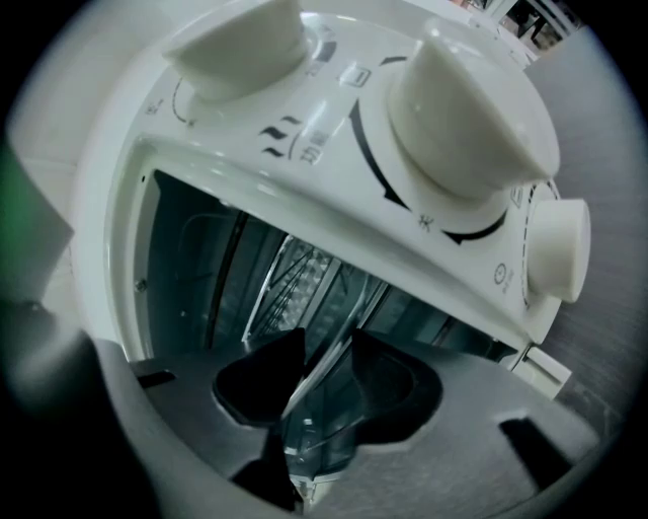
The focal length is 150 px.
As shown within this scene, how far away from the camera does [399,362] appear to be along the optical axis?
2.13 inches

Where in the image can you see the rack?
(298, 280)
